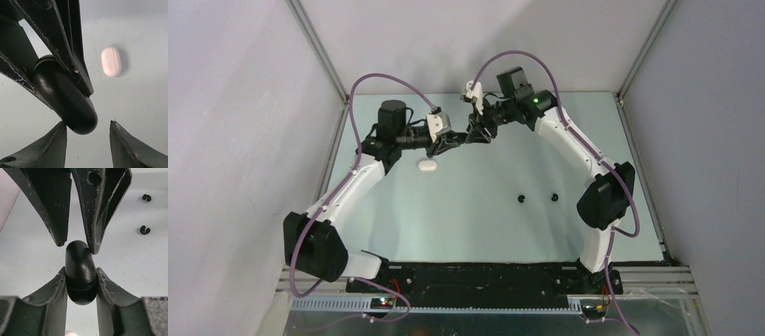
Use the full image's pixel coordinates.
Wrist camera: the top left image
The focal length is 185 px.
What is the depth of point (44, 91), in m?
0.125
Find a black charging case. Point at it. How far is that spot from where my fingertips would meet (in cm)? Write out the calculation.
Where the fingertips would meet: at (88, 124), depth ≈ 14.9 cm
Black charging case: at (64, 98), depth ≈ 12.5 cm
Forward = object depth - fingertip depth = 12.5 - 14.9 = -2.4 cm
Right of the fingertips ≈ -1.6 cm
Down from the fingertips ≈ -2.0 cm
Distance = √(forward² + right² + down²) = √((-2.4)² + (-1.6)² + (-2.0)²) = 3.5 cm
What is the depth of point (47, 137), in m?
0.106
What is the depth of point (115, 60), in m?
0.403
